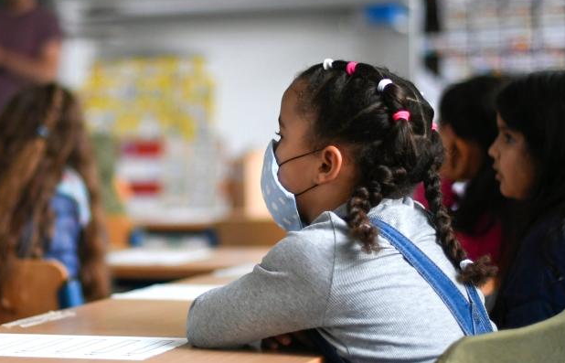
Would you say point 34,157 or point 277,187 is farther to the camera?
point 34,157

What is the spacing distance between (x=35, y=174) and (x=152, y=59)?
377 cm

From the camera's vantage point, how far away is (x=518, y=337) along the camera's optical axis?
1.23 meters

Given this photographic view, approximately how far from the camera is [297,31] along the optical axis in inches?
246

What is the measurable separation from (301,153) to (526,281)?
52 cm

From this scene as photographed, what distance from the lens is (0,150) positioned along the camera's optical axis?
273cm

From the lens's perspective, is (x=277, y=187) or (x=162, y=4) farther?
(x=162, y=4)

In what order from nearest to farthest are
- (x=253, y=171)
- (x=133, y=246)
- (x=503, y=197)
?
1. (x=503, y=197)
2. (x=133, y=246)
3. (x=253, y=171)

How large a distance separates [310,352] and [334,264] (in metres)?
0.14

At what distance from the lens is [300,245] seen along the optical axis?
1.44 meters

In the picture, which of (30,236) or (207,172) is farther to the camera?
(207,172)

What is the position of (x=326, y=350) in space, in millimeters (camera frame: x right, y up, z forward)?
(55, -211, 1463)

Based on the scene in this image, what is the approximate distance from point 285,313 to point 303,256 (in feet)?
0.24

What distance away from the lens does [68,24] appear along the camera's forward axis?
6.47m

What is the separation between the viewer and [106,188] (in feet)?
16.8

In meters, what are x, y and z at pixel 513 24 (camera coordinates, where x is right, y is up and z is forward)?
(1.16, 0.79, 6.00)

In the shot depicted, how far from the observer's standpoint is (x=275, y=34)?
6.28 meters

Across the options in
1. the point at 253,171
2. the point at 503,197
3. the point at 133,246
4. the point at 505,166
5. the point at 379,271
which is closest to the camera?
the point at 379,271

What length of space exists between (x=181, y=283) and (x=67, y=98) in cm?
67

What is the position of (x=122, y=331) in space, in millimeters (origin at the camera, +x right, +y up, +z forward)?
(-236, -221, 1702)

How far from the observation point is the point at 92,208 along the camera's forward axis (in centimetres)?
280

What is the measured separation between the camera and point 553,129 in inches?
81.4

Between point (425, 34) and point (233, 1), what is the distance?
1.03 meters
